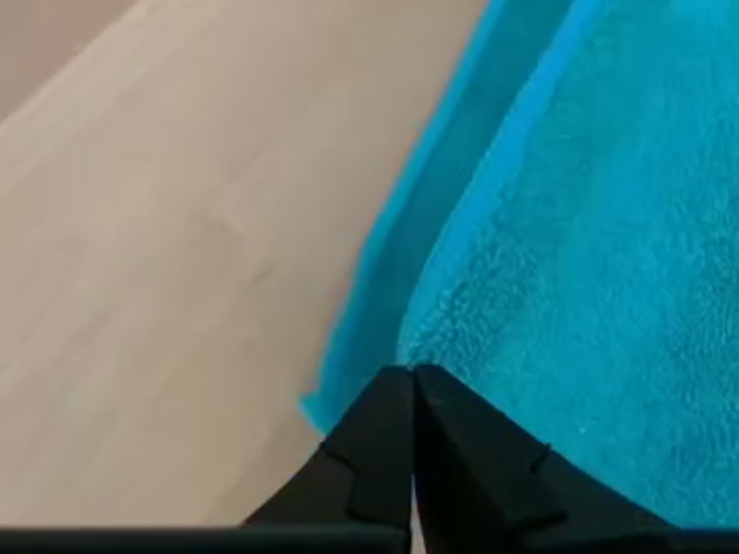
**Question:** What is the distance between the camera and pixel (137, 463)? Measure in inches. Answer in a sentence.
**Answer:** It's roughly 5.6 in from the lens.

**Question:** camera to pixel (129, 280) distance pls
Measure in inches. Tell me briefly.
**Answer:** About 5.9 in from the camera.

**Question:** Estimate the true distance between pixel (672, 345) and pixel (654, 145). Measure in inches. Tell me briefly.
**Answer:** 2.1 in or so.

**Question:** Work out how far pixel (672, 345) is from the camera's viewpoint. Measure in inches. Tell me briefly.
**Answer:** Somewhere near 6.7 in.

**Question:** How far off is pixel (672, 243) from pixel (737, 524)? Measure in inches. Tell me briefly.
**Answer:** 3.0 in or so.

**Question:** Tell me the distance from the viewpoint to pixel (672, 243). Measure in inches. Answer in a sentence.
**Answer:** The depth is 6.9 in.

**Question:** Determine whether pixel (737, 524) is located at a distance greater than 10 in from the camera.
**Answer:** no

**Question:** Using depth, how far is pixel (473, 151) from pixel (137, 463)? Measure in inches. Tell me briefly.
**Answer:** roughly 4.3 in

